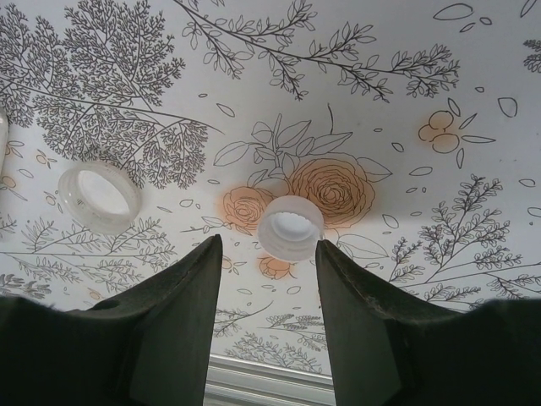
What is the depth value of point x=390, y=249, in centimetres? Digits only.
16.2
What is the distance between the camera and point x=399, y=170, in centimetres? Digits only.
13.9
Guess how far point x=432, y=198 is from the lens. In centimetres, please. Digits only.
14.2
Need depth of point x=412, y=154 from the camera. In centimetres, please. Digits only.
13.4
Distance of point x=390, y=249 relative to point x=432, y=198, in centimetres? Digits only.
3.4
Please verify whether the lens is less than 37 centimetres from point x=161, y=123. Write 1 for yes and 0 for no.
1
